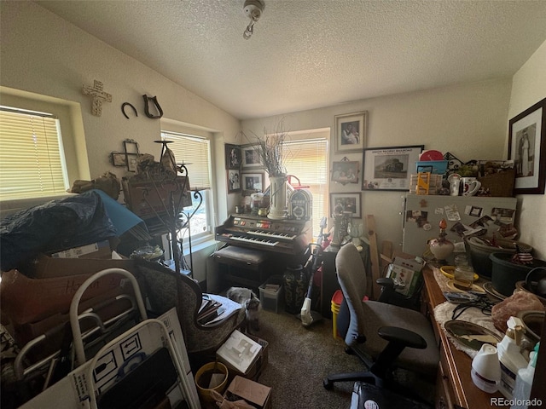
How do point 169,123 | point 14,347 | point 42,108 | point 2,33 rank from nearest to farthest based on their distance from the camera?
point 14,347 → point 2,33 → point 42,108 → point 169,123

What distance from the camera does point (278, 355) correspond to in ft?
5.39

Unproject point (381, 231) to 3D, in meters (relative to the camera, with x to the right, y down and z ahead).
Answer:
(1.16, 0.29, 2.19)

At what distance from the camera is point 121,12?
1.22 m

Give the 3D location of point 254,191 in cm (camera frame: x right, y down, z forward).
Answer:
(-26, -19, 289)

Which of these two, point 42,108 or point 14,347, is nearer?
point 14,347

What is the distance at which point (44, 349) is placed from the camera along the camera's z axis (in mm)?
831

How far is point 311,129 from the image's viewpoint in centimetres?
243

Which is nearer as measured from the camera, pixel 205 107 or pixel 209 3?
pixel 209 3

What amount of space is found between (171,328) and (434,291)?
1513mm

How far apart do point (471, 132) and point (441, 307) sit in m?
1.58

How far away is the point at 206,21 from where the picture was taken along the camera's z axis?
4.12 feet

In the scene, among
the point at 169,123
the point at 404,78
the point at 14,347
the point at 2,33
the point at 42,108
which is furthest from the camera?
the point at 169,123

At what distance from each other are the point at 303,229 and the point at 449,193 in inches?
49.6

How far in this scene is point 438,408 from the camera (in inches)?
36.9

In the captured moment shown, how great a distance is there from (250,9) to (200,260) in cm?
228

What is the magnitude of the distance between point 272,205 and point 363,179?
41.0 inches

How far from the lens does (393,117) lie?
6.61ft

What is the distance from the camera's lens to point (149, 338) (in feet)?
3.30

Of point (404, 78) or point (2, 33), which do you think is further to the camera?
point (404, 78)

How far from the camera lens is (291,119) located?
99.6 inches

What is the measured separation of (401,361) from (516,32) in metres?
1.91

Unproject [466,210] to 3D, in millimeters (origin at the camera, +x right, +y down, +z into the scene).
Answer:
(1350, 45, 1434)
